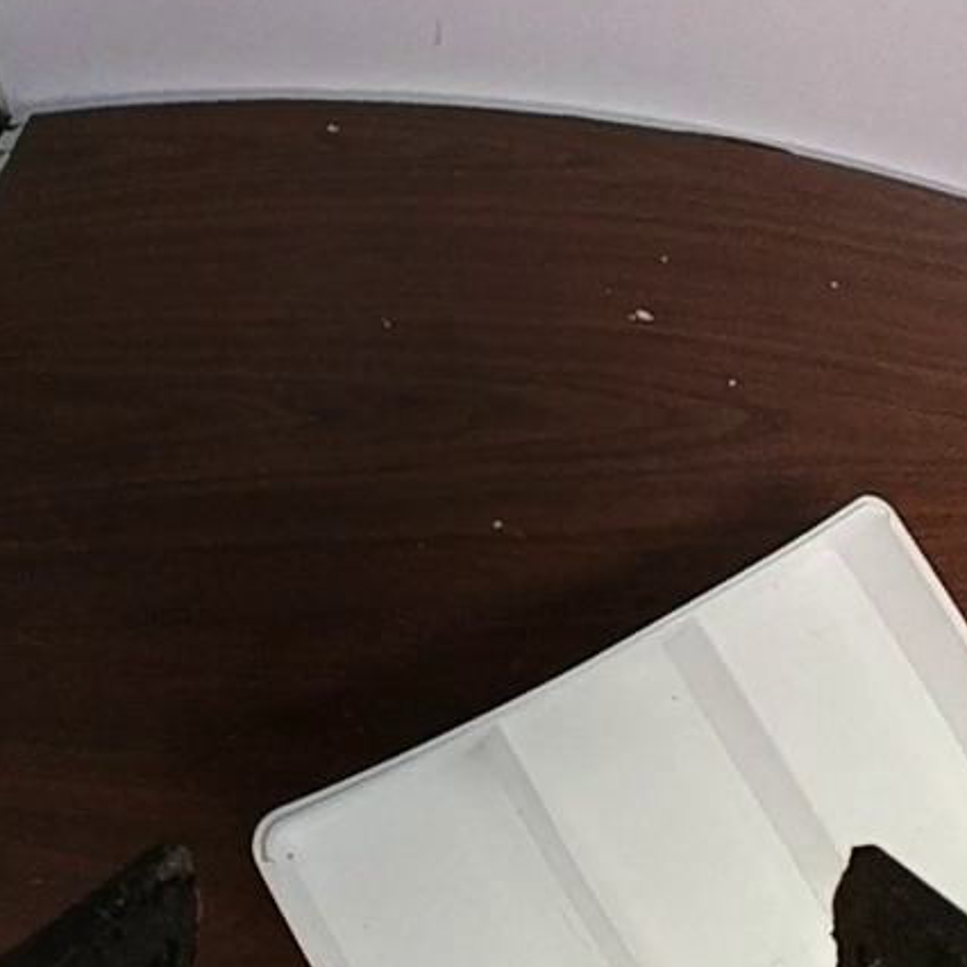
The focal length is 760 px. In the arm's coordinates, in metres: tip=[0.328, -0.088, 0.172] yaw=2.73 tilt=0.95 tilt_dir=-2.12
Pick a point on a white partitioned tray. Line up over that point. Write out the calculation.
White partitioned tray: at (614, 854)
Where the gripper would land: (431, 894)
Error right in the image ~ 0.063 m
Error up in the image ~ 0.014 m
Image right, in the arm's axes = (cos(yaw), sin(yaw)) = (cos(2.73), sin(2.73)) = (-0.916, 0.400)
Image up, in the arm's axes = (-sin(yaw), cos(yaw)) = (-0.400, -0.916)
Move = error right * image right + error up * image up = 0.063 * (-0.916, 0.400) + 0.014 * (-0.400, -0.916) = (-0.063, 0.012) m
Goal = tip + move = (0.328, -0.088) + (-0.063, 0.012) = (0.265, -0.076) m
Distance to move = sqrt((-0.063)**2 + 0.012**2) = 0.064 m
Lined up to begin with (within 0.02 m)? 0.064 >= 0.02, so no
